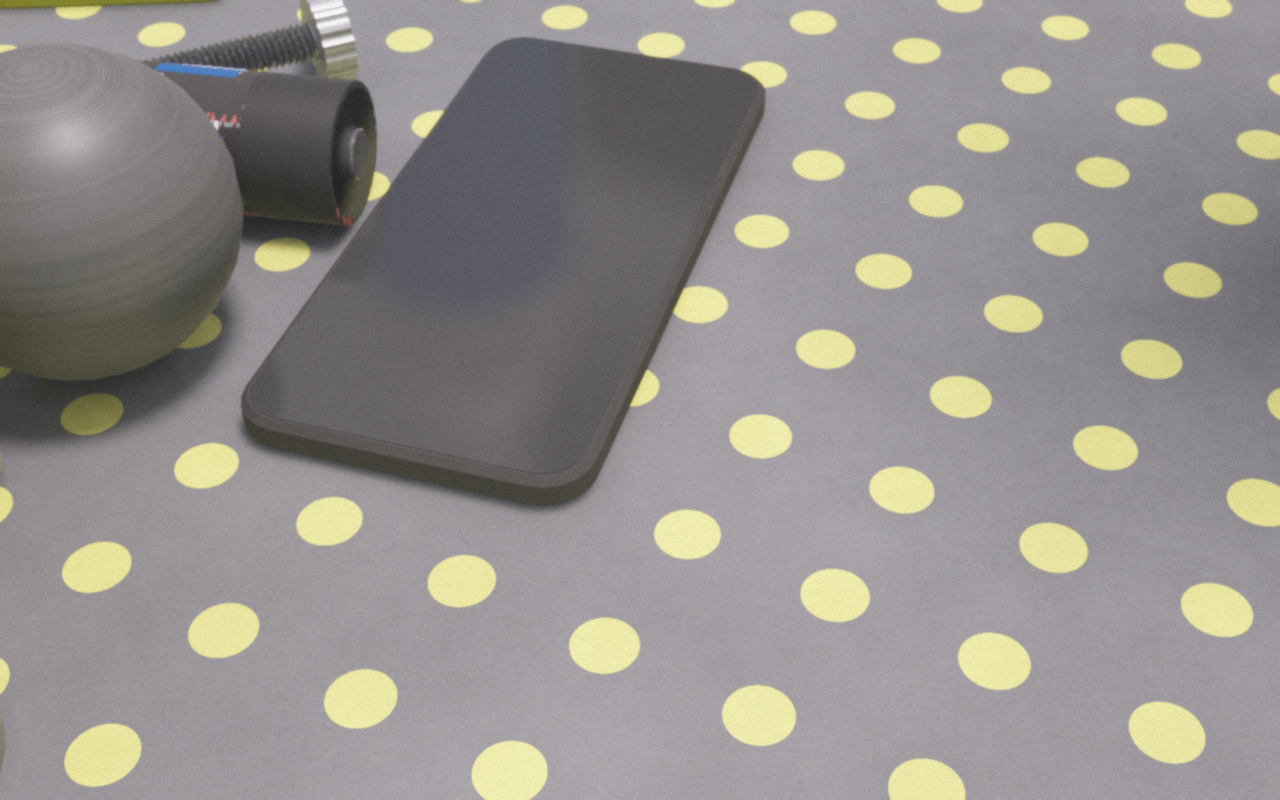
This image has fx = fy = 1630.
Q1. Find the distance between the bolt at (287, 46) and the camera. Use cm.
A1. 41 centimetres

Q2. farther from camera: the ball at (106, 213) or the phone at (514, 274)?
A2. The phone

Q3. What depth would a depth sensor at the camera report for the spot at (1266, 617) (cm)?
A3. 29 centimetres

Q4. So how far away from us is the spot at (114, 533) in this picture (cm)?
A4. 31 centimetres

Q5. The spot at (547, 410) or the spot at (1218, 757): which one is nearer the camera?
A5. The spot at (1218, 757)

Q6. For this photo, is the spot at (826, 538) or the spot at (372, 234) closer to the camera?
A6. The spot at (826, 538)

Q7. Estimate how far from the lens the spot at (309, 33) is. Use cm.
A7. 41 centimetres

